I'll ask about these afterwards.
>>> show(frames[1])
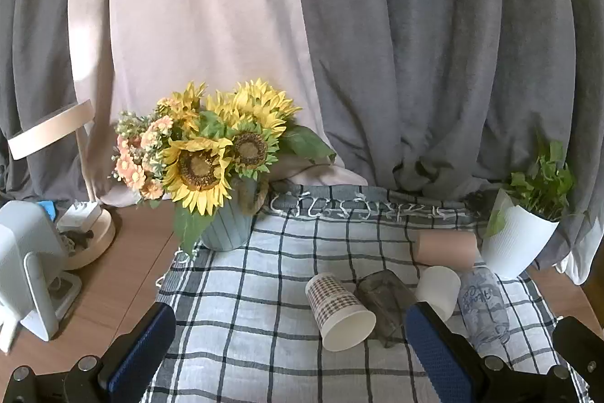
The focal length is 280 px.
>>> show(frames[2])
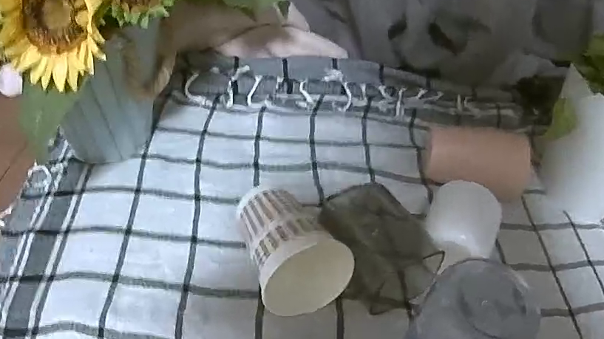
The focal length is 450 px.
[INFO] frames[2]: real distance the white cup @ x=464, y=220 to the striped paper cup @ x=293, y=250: 15.1 cm.
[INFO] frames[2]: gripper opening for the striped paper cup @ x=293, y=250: 6.0 cm.
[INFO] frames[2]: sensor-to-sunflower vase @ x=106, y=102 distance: 39.8 cm.
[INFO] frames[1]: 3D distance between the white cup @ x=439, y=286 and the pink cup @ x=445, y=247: 10.2 cm.
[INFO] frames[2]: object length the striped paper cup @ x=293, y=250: 9.8 cm.
